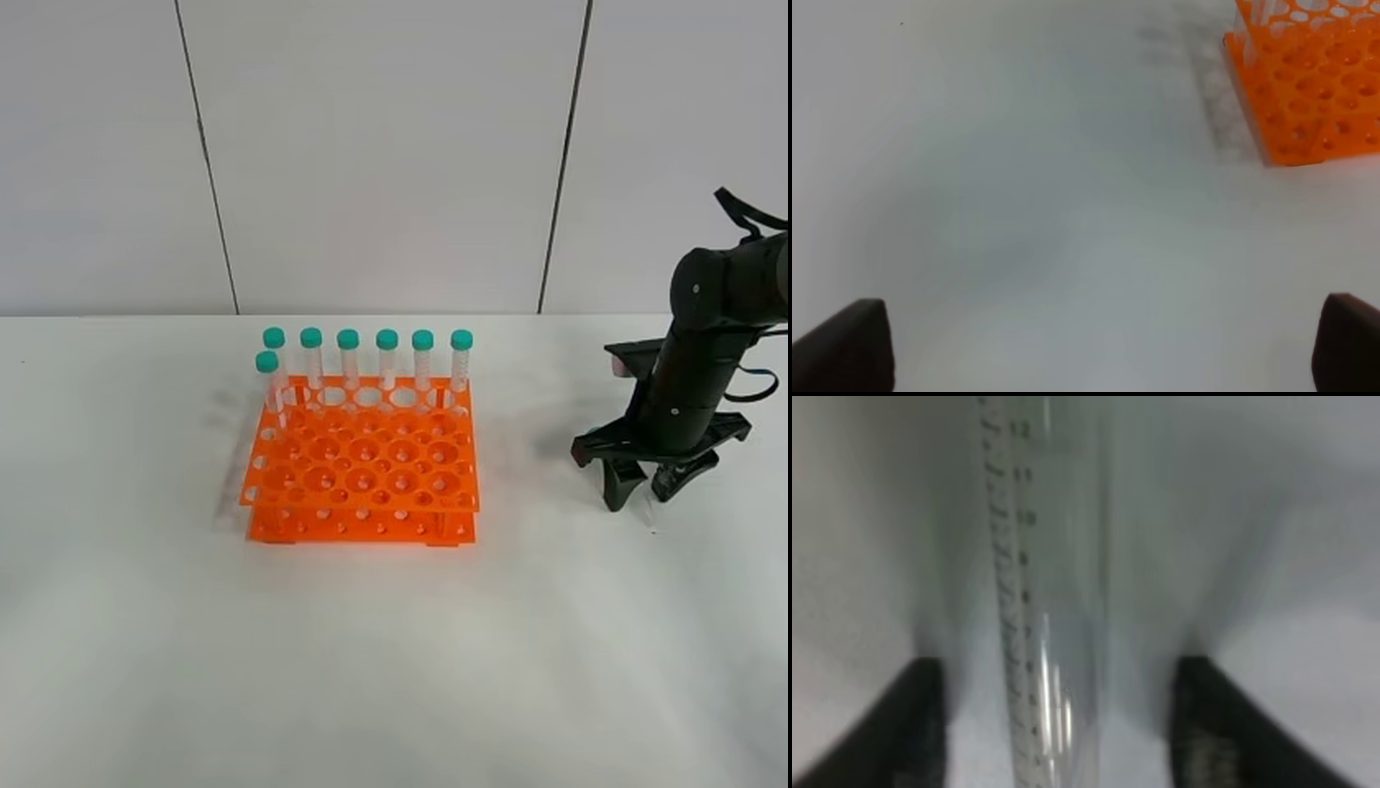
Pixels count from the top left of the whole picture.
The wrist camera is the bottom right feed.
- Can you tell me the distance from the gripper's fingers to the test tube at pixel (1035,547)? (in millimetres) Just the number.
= 30
